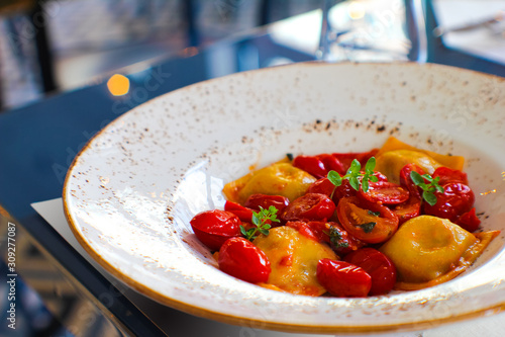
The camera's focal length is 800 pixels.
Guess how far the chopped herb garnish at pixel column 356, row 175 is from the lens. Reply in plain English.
Looking through the camera, the chopped herb garnish at pixel column 356, row 175 is about 415 millimeters away.
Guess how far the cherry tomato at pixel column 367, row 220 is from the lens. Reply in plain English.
Looking through the camera, the cherry tomato at pixel column 367, row 220 is about 409 millimeters away.
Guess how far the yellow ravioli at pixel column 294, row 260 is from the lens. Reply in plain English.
Looking through the camera, the yellow ravioli at pixel column 294, row 260 is about 394 millimeters away.
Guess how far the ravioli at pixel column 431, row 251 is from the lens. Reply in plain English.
Looking through the camera, the ravioli at pixel column 431, row 251 is about 397 millimeters away.
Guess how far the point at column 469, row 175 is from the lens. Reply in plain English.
Looking through the camera, the point at column 469, row 175 is about 457 millimeters away.
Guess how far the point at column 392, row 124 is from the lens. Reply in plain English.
Looking through the camera, the point at column 392, row 124 is about 500 millimeters away.
